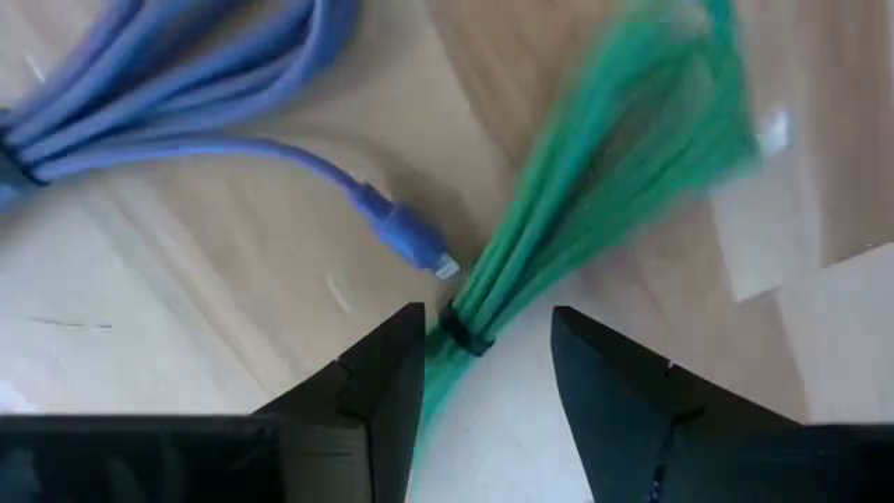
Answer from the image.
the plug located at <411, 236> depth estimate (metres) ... 0.101
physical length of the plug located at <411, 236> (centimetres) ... 3.0
